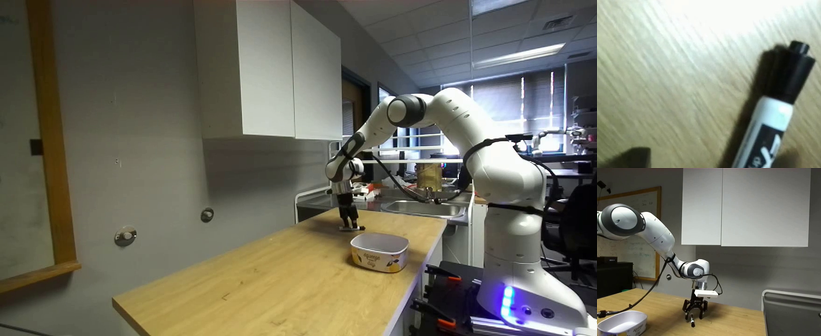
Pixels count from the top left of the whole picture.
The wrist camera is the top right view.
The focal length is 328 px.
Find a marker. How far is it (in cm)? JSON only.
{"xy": [761, 141], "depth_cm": 16.5}
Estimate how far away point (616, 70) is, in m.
0.159
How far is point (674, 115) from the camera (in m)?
0.169
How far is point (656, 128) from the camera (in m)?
0.169
